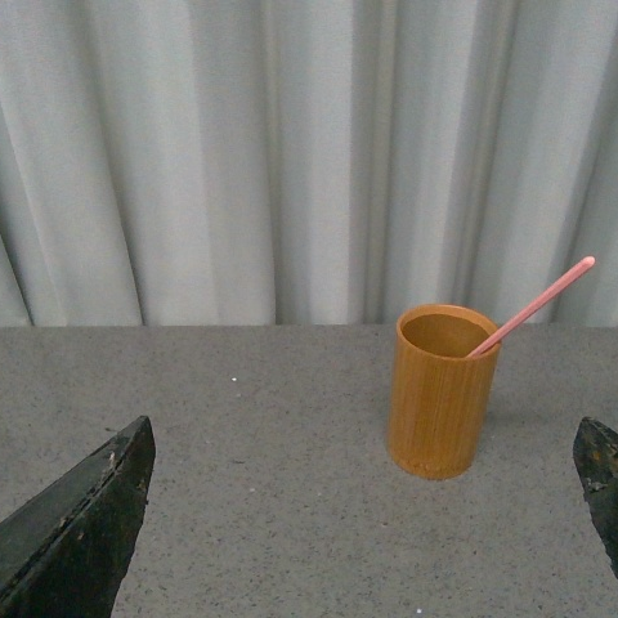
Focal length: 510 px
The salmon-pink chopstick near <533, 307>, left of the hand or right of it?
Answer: Looks like right.
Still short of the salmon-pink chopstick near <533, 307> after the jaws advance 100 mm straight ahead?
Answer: Yes
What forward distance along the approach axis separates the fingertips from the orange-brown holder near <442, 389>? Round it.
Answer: 0.23 m in the pointing direction.
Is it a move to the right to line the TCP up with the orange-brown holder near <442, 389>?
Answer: Yes
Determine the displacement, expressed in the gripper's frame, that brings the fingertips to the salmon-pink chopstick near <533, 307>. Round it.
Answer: Shift 0.15 m right, 0.10 m down and 0.24 m forward.
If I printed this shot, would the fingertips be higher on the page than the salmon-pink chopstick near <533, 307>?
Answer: No.
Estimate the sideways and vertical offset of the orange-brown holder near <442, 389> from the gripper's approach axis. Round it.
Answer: In the gripper's own frame, pointing the fingers straight at the orange-brown holder near <442, 389> calls for a shift of 0.09 m right and 0.17 m down.
